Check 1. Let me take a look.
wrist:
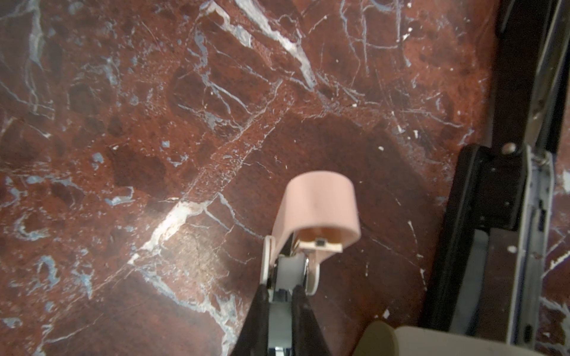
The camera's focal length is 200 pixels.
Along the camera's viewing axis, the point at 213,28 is 122mm out.
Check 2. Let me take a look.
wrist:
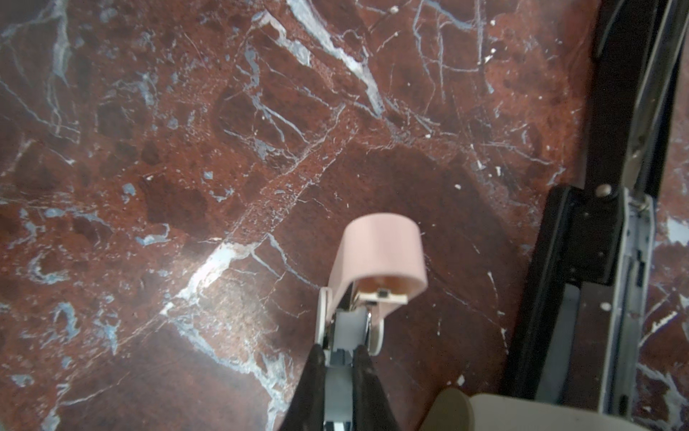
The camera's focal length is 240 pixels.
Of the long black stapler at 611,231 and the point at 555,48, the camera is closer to the long black stapler at 611,231.
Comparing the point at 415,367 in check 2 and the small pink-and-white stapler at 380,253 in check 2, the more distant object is the point at 415,367 in check 2.
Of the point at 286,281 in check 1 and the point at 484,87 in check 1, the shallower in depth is the point at 286,281 in check 1.
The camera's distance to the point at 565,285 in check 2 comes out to 125mm.
